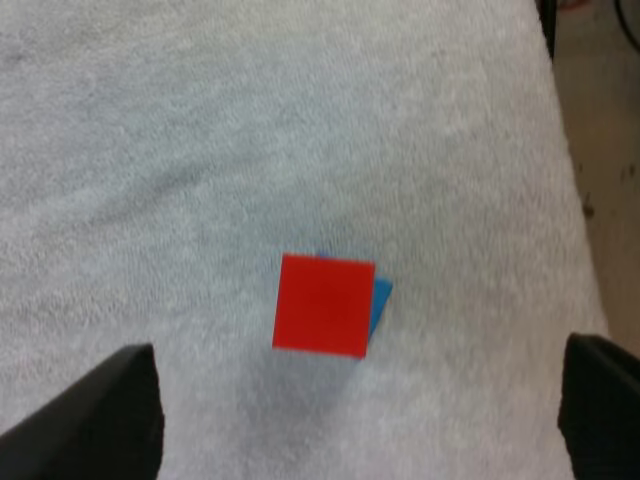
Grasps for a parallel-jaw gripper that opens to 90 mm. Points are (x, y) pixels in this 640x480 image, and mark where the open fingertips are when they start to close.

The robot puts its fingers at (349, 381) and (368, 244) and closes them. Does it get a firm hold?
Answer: Yes

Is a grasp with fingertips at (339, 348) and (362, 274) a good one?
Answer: No

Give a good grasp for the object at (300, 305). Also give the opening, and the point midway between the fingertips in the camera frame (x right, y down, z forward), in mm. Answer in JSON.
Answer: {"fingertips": [[257, 299], [391, 315]], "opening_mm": 62, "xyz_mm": [-1, 27, 282]}

